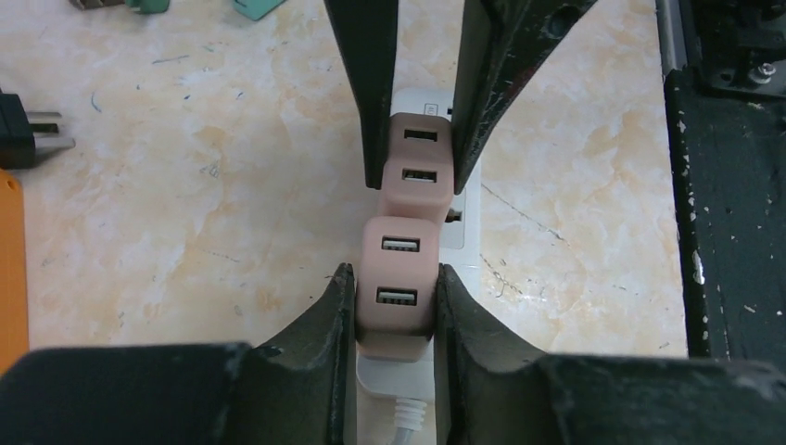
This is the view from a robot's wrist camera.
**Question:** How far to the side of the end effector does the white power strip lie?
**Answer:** Left 0.3 centimetres

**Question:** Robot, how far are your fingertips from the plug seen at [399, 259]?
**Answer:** 2.4 centimetres

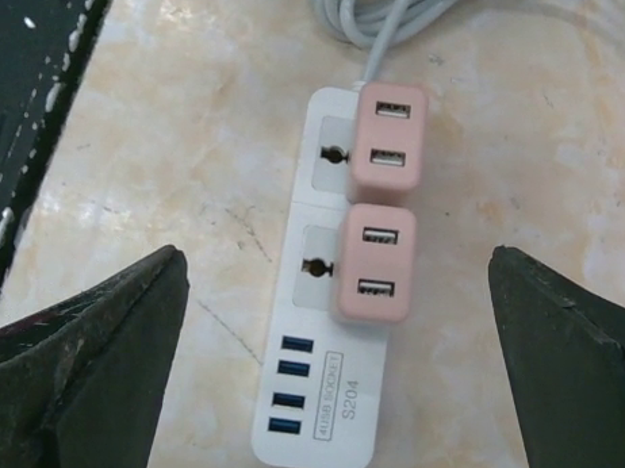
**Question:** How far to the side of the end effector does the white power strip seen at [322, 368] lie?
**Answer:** Left 1.0 centimetres

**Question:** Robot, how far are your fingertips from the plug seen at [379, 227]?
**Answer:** 5.6 centimetres

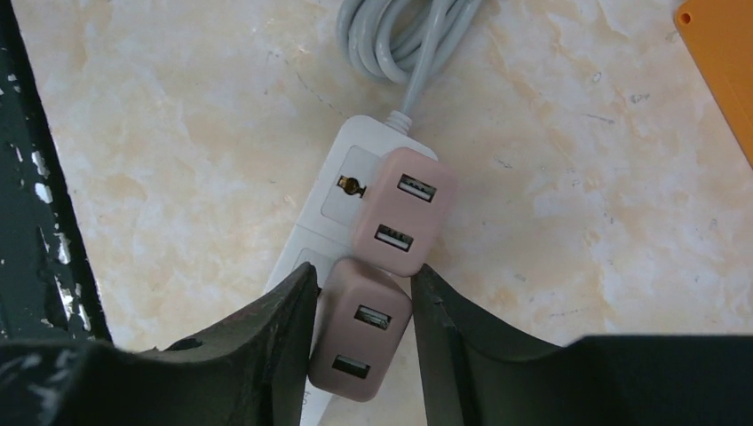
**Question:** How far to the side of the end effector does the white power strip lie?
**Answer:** Left 2.2 centimetres

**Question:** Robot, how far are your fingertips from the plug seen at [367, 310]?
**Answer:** 2.6 centimetres

